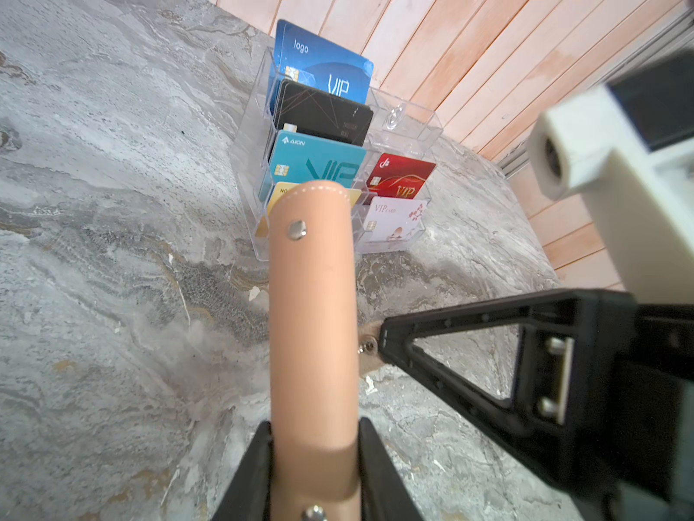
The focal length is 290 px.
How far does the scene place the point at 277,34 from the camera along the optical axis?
19.5cm

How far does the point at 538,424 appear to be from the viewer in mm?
114

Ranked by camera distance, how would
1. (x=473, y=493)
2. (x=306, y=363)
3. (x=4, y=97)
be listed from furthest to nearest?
(x=473, y=493) > (x=4, y=97) > (x=306, y=363)

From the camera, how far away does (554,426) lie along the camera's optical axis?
0.111 m

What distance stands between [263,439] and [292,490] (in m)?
0.015

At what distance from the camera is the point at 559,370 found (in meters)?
0.118

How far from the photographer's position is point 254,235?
0.239 meters

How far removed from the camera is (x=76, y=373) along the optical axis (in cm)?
13.6

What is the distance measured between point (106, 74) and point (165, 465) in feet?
0.922

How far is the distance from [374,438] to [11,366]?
17.5cm

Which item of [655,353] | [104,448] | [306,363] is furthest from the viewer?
[104,448]

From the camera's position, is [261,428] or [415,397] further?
[415,397]

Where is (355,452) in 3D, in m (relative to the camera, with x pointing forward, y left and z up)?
(0.078, -0.002, -0.048)

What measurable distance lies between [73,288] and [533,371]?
9.13 inches

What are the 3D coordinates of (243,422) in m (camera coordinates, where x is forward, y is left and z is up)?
(0.173, 0.065, -0.095)

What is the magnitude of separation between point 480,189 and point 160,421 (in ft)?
2.012

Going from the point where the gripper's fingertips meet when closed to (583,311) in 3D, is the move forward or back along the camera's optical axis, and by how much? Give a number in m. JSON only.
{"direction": "forward", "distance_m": 0.019}

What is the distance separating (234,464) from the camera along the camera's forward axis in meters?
0.161

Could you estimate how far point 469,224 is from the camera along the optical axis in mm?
499

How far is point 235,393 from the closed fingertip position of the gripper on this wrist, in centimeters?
10.8

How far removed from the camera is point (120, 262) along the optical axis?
0.171 m

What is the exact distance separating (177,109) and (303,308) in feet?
0.870

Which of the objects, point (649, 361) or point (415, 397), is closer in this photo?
point (649, 361)

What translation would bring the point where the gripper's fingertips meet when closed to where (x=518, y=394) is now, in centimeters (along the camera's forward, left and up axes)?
(3.3, -8.0, 0.3)

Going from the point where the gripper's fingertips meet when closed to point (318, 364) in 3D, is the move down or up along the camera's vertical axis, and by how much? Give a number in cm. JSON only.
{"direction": "up", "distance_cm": 2.8}

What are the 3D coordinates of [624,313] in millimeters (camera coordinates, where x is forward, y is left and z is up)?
(110, -93, -17)

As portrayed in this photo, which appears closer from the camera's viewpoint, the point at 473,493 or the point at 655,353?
the point at 655,353
